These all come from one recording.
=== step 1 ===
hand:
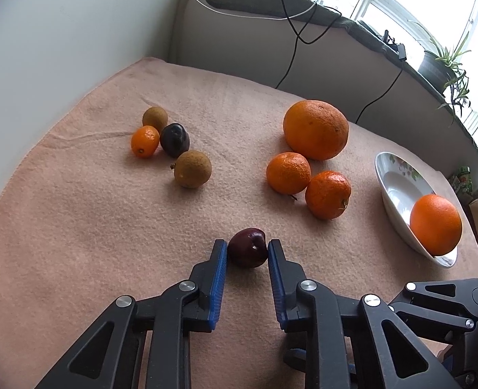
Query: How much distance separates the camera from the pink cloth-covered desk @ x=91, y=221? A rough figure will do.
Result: approx. 11 cm
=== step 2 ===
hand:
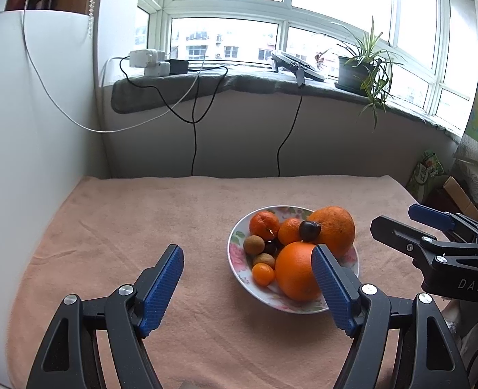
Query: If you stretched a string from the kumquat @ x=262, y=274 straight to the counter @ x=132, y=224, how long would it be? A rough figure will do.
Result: approx. 22 cm
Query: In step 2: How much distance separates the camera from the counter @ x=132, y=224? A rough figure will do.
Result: approx. 31 cm
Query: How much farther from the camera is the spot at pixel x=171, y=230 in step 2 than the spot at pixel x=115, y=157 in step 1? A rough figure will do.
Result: 16 cm
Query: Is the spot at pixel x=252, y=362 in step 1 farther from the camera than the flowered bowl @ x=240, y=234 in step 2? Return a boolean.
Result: false
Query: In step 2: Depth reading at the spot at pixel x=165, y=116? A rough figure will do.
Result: approx. 47 cm
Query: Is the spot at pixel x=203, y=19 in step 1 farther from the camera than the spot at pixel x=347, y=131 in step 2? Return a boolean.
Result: false
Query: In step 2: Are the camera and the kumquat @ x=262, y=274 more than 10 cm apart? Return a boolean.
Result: true
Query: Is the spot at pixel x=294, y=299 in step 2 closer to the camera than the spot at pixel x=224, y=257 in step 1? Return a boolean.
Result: false
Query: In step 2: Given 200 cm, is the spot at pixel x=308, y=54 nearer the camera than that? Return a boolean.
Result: true
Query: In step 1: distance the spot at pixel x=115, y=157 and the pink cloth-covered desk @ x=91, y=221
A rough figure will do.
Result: approx. 6 cm
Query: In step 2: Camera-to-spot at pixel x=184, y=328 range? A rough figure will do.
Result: approx. 19 cm
